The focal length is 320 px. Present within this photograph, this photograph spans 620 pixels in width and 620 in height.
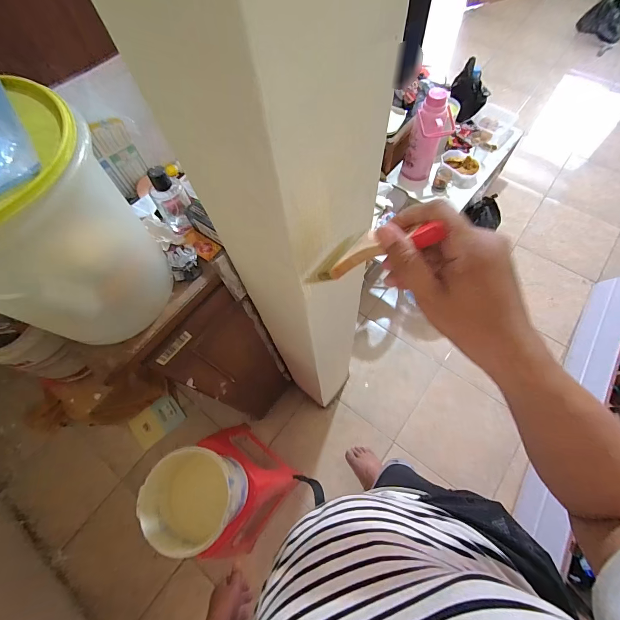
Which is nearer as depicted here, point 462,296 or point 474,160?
point 462,296

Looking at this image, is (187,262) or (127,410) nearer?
(187,262)

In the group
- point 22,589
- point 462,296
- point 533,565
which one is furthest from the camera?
point 22,589

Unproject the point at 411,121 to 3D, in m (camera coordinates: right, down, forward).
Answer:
(0.427, -0.794, 1.356)

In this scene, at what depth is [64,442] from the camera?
5.038ft

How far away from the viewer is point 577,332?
135.6cm

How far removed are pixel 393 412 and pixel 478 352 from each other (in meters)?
1.22

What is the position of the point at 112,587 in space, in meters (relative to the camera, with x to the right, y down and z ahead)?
(-0.717, 1.005, 1.168)

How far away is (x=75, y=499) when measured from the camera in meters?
1.53

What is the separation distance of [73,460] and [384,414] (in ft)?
4.91

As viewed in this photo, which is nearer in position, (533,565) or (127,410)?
(533,565)

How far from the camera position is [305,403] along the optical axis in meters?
1.38

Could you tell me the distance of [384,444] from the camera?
1288 millimetres

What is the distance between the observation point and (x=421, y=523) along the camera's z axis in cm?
38.4

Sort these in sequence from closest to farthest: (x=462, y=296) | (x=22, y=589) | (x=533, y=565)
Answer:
(x=462, y=296) < (x=533, y=565) < (x=22, y=589)

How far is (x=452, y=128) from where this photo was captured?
129.8 cm

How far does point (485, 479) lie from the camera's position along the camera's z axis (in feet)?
4.01

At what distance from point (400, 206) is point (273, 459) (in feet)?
3.85

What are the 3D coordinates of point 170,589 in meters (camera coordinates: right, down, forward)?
(-0.502, 1.007, 1.163)

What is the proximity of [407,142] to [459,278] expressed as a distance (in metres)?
1.45

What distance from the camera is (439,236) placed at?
22.6 centimetres

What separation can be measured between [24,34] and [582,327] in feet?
5.94

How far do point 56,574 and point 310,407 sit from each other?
3.670 ft
